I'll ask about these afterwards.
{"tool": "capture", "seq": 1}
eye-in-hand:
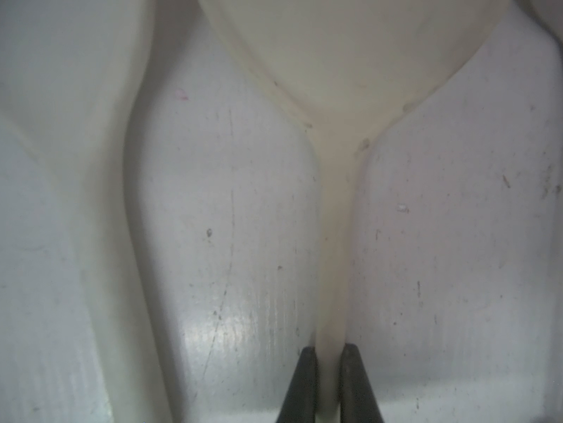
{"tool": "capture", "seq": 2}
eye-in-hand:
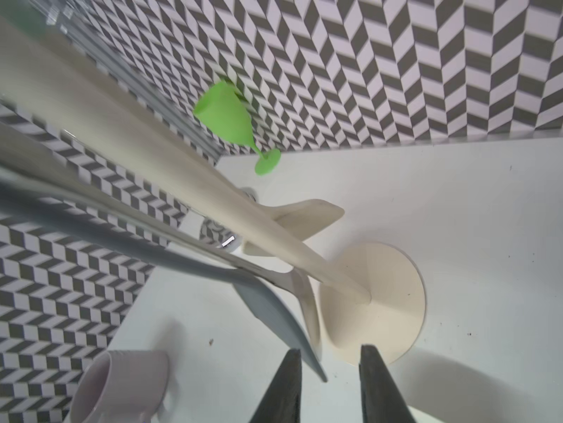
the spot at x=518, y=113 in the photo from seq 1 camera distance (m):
0.081
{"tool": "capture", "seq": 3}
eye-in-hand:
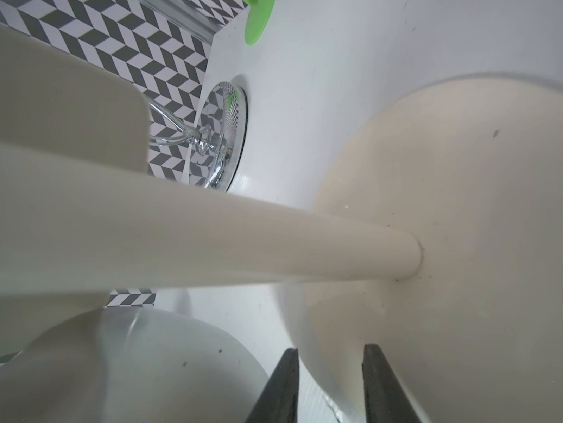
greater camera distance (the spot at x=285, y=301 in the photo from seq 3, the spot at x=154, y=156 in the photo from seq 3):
spot at x=154, y=156 in the photo from seq 3
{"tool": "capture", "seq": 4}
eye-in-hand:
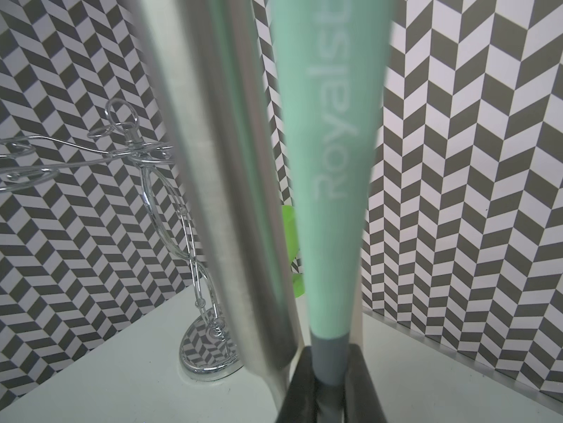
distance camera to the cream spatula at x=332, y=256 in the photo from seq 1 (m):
0.087
